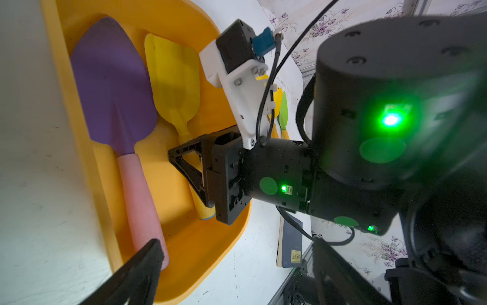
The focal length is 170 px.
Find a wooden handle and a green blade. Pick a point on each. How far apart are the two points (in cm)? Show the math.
Wooden handle: at (144, 224), depth ≈ 15.8 cm
Green blade: at (283, 113), depth ≈ 53.1 cm
Difference across the image ≈ 27.9 cm
Depth difference = 53.1 − 15.8 = 37.3 cm
Total distance = √(difference across the image² + depth difference²) = √(27.9² + 37.3²) = 46.6 cm
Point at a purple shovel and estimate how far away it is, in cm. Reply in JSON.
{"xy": [109, 68], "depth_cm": 15.7}
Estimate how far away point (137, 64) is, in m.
0.178
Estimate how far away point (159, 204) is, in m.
0.192
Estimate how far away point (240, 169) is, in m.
0.148
